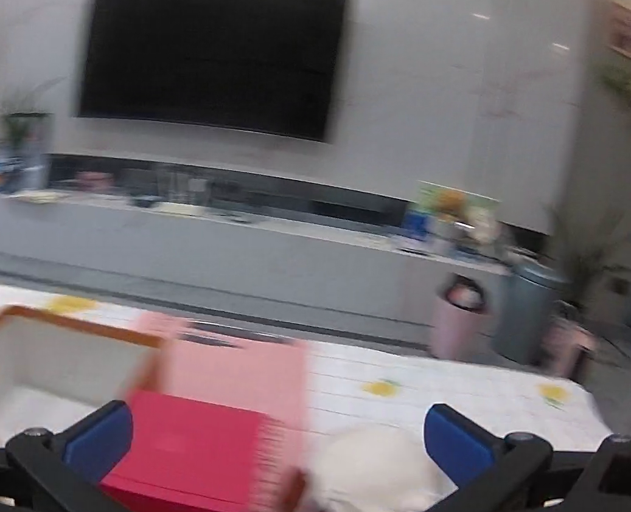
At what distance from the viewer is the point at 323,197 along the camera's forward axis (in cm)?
202.9

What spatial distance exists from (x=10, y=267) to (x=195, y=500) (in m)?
1.954

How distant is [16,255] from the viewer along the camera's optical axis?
183.5 centimetres

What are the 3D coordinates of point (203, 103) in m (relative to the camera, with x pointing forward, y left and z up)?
(1.828, 0.462, 0.653)

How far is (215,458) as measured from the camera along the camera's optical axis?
0.289 metres

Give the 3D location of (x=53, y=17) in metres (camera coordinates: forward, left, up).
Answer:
(1.754, 1.241, 1.216)

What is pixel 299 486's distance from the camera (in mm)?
376

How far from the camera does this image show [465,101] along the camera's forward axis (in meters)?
1.897

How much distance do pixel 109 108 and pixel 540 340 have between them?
82.16 inches

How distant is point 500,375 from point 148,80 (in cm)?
177.4

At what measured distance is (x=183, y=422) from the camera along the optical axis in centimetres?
31.9

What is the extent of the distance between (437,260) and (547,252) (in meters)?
0.692

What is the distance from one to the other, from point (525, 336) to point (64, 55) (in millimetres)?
2416

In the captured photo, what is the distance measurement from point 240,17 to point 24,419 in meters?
1.771

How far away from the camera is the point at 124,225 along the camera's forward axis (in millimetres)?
1802

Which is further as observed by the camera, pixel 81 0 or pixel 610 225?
pixel 610 225

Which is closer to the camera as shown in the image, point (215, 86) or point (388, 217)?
point (215, 86)

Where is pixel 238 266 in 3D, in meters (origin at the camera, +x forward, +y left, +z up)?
(1.846, 0.313, -0.042)

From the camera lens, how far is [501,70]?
72.96 inches

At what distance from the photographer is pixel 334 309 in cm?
189.5
